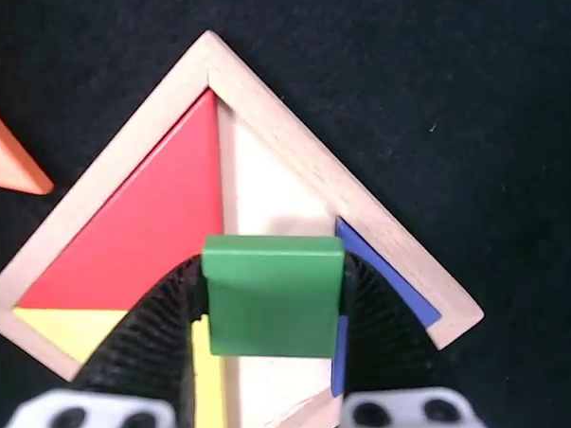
Between the square wooden tray seen at [298, 142] and the red triangle seen at [148, 236], the distance is 0.054 m.
From the lens, the yellow triangle seen at [66, 331] is about 0.147 m away.
Seen from the camera, the red triangle seen at [148, 236] lies at a depth of 0.132 m.
In the real scene, the point at [69, 289] and the green square seen at [271, 296] are separated by 0.070 m, point to point.
The depth of the point at [425, 234] is 0.142 m.
The point at [106, 423] and the point at [40, 62] differ in depth, and the closer of them is the point at [106, 423].
Along the camera's viewing axis, the square wooden tray seen at [298, 142] is 0.128 m out.
The range from the camera to the green square seen at [271, 296] is 0.119 m.
